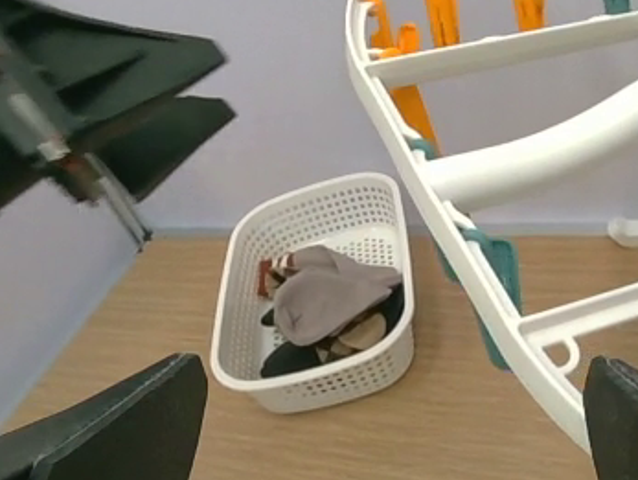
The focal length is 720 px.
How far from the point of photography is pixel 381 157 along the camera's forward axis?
0.979m

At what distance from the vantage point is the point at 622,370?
4.97 inches

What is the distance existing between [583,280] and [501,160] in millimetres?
588

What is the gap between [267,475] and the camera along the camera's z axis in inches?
30.62

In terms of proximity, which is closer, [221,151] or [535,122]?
[535,122]

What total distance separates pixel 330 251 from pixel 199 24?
0.333 meters

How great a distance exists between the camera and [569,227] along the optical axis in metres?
0.897

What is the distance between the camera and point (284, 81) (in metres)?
0.962

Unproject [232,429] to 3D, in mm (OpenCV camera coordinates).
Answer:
(-100, 222, 848)

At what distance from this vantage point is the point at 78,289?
1.216 m

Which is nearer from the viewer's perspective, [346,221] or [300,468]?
[300,468]

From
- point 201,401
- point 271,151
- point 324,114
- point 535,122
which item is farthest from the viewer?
point 271,151

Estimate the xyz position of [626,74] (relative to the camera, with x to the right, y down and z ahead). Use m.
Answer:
(0.330, -0.179, 0.752)

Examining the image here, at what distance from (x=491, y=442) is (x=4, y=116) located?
21.35 inches

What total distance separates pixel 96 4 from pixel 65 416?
3.266 feet

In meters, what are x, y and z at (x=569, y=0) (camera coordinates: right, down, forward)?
(0.255, -0.244, 0.723)

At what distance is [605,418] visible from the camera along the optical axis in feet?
0.429

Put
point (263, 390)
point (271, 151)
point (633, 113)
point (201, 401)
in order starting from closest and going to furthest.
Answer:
point (201, 401)
point (633, 113)
point (263, 390)
point (271, 151)

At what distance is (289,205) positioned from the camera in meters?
1.034

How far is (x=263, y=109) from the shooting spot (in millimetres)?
1010

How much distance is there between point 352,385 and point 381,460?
88 mm

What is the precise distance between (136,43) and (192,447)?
0.249m

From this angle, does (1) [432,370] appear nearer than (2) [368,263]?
Yes
